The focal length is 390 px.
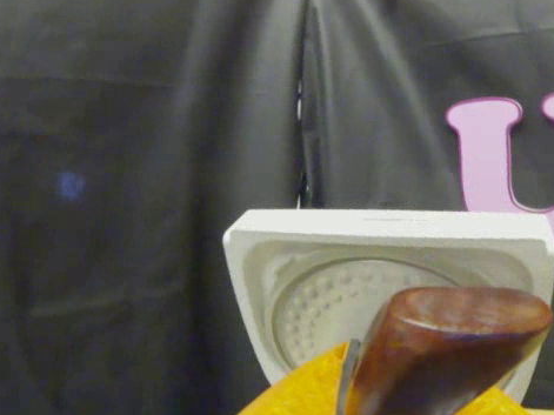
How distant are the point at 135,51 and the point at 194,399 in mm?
766

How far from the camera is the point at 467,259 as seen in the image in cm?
17.0

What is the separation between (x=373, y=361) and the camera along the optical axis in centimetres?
6.3

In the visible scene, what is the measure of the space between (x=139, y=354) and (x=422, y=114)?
740 millimetres

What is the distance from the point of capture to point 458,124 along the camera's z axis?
0.592 m

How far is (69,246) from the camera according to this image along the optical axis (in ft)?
1.941

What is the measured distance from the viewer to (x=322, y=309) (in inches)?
9.19

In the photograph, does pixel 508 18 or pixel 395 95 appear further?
pixel 395 95

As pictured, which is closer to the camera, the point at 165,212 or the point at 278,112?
the point at 165,212

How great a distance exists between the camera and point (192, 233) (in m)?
0.655

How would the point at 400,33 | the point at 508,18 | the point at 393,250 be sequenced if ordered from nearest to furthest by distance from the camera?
the point at 393,250
the point at 508,18
the point at 400,33

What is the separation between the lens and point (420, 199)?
646 mm

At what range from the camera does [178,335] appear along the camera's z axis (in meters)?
0.678

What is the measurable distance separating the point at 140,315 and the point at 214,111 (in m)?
0.442

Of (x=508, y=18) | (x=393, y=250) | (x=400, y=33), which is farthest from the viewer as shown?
(x=400, y=33)

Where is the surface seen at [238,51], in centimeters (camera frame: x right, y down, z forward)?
(-9.5, -34.7, 69.7)

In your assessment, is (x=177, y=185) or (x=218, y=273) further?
(x=218, y=273)

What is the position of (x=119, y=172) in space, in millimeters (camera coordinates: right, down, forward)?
(-289, -66, 637)

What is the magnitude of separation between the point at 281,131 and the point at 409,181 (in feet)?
0.882

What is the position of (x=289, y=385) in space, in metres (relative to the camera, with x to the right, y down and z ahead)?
(0.000, 0.061, 0.104)

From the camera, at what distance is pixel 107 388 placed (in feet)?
1.946

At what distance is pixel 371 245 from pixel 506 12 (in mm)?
616

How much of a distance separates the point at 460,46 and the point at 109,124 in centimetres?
65.7
